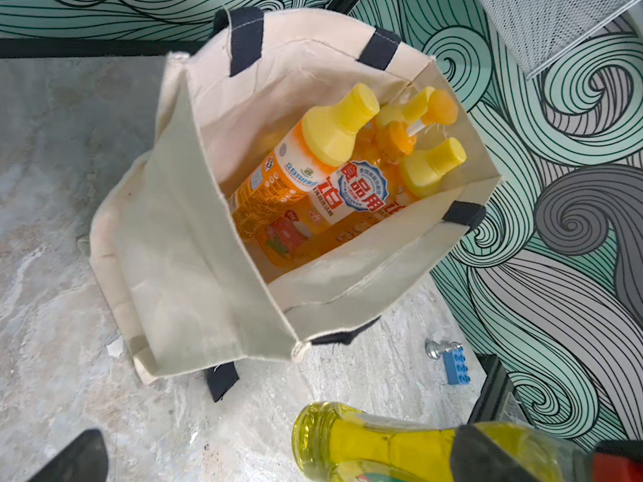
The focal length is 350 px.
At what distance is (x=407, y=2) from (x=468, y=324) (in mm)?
611

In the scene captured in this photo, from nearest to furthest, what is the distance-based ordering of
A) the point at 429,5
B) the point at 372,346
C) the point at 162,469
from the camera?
the point at 162,469 → the point at 372,346 → the point at 429,5

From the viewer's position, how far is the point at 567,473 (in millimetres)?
181

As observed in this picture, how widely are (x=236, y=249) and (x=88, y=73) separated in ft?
1.243

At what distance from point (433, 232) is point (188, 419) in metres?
0.289

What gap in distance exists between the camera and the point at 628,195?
0.587m

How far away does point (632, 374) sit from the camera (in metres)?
0.658

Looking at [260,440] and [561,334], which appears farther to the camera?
[561,334]

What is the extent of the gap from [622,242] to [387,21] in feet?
1.731

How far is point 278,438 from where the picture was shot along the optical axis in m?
0.392

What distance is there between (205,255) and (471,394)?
25.24 inches

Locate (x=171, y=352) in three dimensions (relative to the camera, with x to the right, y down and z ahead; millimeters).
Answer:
(-120, 83, 265)

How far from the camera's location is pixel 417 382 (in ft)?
1.924

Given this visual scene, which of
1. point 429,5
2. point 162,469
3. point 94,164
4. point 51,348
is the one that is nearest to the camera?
point 51,348

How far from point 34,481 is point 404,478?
0.211m

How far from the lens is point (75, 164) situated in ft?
1.121

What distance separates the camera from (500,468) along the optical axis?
0.267 feet

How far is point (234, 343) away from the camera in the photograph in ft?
0.685

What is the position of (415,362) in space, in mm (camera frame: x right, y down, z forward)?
(150, 189, 603)

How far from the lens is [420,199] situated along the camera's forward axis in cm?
39.5

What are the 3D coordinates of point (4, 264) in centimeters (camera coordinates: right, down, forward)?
(-28.0, 2.0, 27.3)

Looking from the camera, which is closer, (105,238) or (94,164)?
(105,238)

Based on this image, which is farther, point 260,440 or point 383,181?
point 260,440
